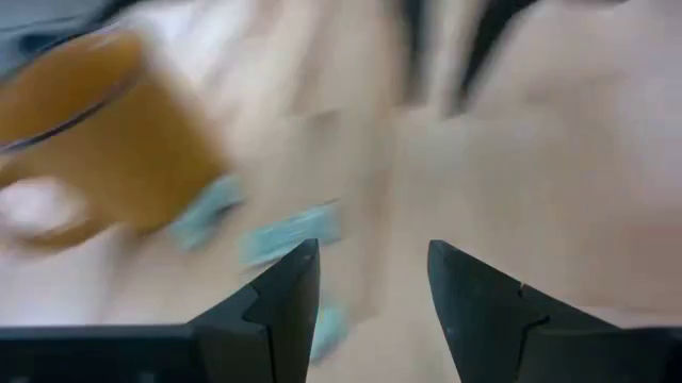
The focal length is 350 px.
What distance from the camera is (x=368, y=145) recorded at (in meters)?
0.244

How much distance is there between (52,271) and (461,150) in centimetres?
28.9

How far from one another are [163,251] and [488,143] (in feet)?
0.735

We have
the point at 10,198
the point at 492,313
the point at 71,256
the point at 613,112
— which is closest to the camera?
the point at 492,313

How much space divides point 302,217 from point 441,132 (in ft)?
0.366

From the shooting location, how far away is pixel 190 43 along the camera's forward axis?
0.394 metres

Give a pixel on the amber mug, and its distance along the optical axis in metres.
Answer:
[101,138], 0.178 metres

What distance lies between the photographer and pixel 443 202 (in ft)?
0.671

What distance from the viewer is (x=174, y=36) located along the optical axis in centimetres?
41.2

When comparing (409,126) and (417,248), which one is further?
(409,126)

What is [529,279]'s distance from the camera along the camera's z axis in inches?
6.67

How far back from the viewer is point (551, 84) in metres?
0.242

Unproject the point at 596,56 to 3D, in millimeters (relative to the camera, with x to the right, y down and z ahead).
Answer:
(184, -100, 249)

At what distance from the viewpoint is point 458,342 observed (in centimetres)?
8.4

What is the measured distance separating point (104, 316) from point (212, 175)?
0.111 m

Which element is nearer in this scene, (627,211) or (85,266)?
(627,211)

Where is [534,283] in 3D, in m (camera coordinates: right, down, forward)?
(0.093, 0.044, 0.168)

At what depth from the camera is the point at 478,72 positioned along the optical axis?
167 mm
